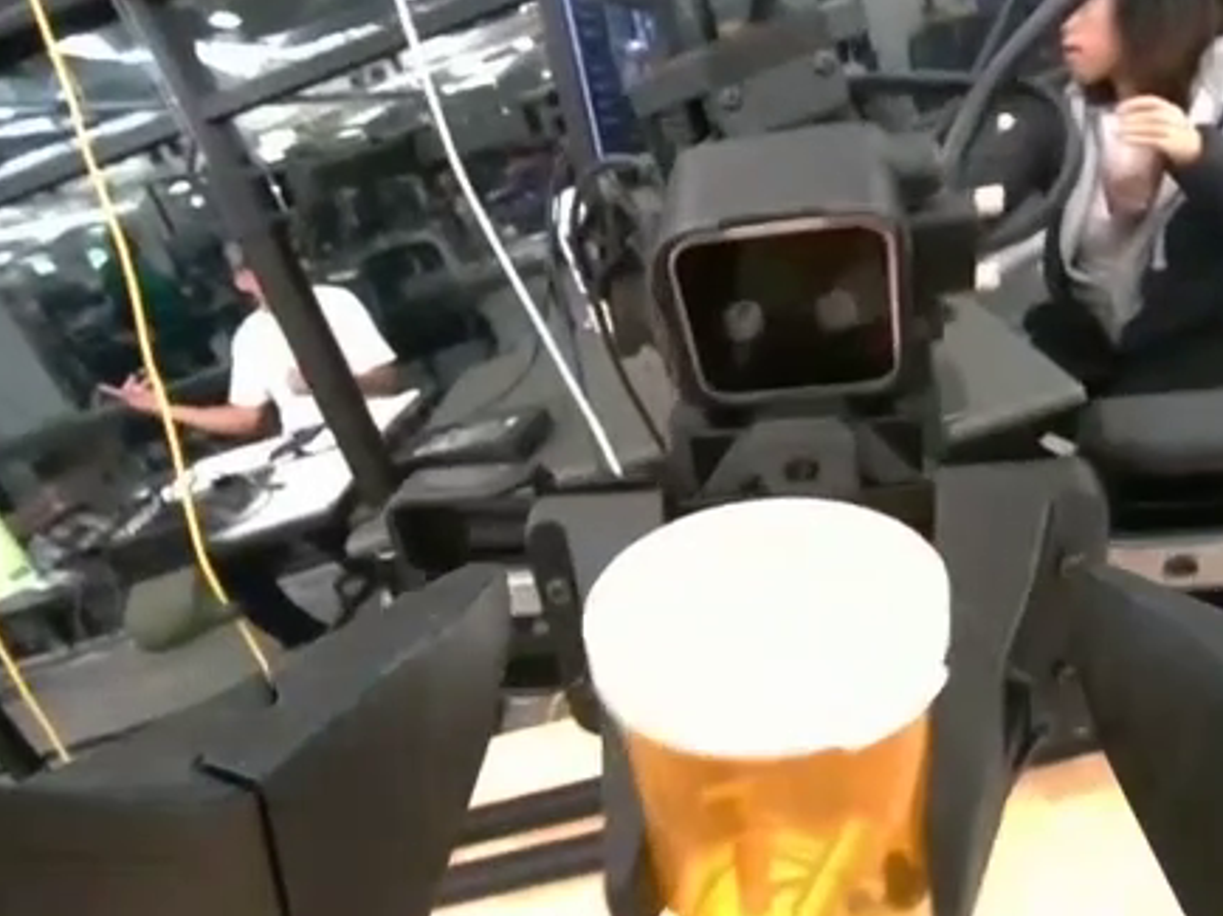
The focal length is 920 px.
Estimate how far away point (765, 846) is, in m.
0.107
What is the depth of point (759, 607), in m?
0.114
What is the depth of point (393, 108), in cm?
354.3
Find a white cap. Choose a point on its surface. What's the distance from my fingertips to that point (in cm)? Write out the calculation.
Where the fingertips would meet: pixel (766, 614), depth ~ 11.0 cm
White cap: pixel (770, 610), depth ~ 11.3 cm
Forward = object depth - fingertip depth = 11.3 - 11.0 = 0.3 cm
Right of the fingertips ~ 0.1 cm
Down from the fingertips ~ 0.0 cm
Total distance = sqrt(forward**2 + right**2 + down**2) = sqrt(0.3**2 + 0.1**2 + 0.0**2) = 0.3 cm
